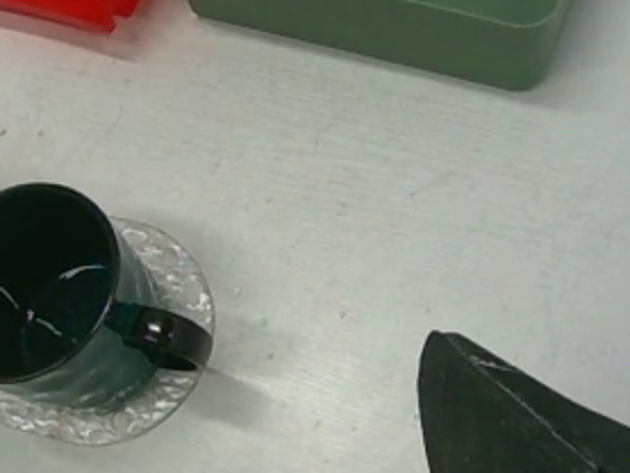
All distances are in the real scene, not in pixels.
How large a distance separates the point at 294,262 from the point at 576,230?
0.430 ft

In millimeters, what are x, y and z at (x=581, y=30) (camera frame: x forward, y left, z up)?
(465, -132, 103)

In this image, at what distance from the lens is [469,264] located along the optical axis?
1.400 feet

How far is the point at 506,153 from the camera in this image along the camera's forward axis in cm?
44.6

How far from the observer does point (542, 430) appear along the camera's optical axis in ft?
0.329

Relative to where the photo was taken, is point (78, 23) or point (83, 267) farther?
point (78, 23)

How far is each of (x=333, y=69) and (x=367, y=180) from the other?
0.225 ft

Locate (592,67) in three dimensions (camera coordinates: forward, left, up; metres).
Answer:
(0.456, -0.135, 0.083)

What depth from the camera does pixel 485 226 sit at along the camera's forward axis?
433mm

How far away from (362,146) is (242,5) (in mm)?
101

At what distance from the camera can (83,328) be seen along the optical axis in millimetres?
435

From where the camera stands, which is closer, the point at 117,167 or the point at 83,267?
the point at 83,267

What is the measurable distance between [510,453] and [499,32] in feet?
1.090

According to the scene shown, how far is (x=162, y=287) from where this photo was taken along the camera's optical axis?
0.441 m

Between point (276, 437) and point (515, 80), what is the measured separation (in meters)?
0.206

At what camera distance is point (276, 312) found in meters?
0.432

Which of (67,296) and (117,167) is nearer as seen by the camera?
(67,296)

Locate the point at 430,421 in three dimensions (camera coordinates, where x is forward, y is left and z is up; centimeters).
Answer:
(14.3, -1.8, -2.9)

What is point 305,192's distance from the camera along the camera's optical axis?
454 millimetres

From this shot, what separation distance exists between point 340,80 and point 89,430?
21.9 centimetres

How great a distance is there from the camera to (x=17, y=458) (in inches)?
16.68
